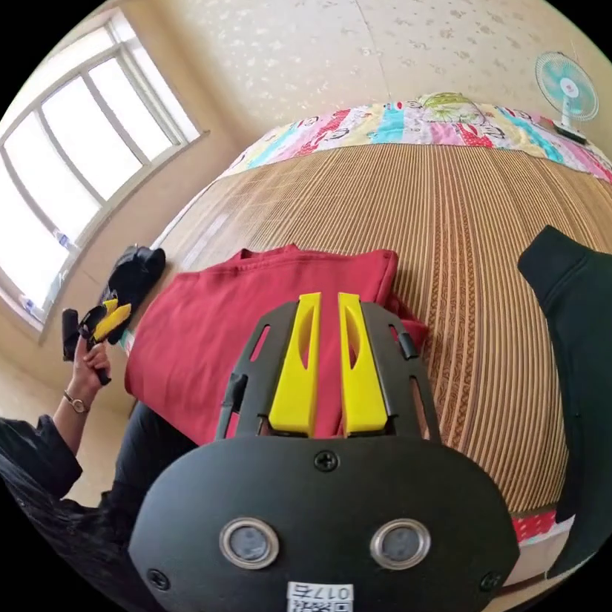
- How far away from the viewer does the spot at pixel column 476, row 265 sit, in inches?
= 9.1
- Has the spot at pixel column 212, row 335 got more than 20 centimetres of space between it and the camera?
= yes
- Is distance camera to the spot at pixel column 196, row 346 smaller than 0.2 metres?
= no
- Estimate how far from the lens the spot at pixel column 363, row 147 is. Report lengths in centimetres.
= 53.1
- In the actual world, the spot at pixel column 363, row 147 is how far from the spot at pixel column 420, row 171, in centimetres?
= 25.6
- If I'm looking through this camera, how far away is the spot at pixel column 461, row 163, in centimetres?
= 34.8
